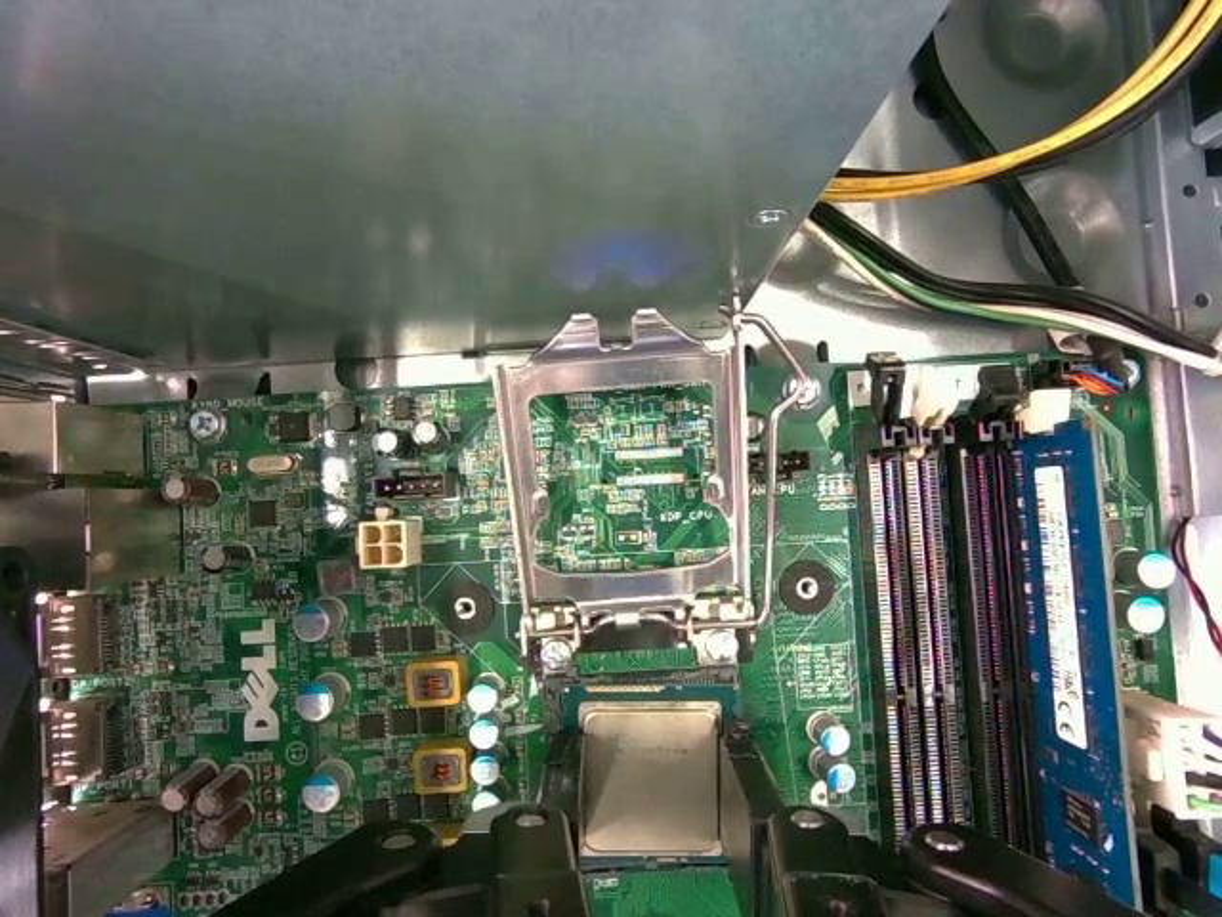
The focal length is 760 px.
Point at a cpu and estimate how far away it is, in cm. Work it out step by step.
Pixel: (652, 776)
Endpoints: (651, 702), (651, 858)
Apparent size = 858 - 702 = 156 px
Real size: about 3.3 cm
Depth = focal length * real size / apparent size = 760 * 3.3 / 156 = 16.1 cm
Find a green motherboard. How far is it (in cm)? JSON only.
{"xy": [247, 575], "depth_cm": 16.8}
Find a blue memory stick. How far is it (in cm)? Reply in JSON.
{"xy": [1064, 612], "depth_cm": 14.6}
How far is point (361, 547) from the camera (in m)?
0.157
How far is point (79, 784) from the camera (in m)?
0.160
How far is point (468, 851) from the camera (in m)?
0.106
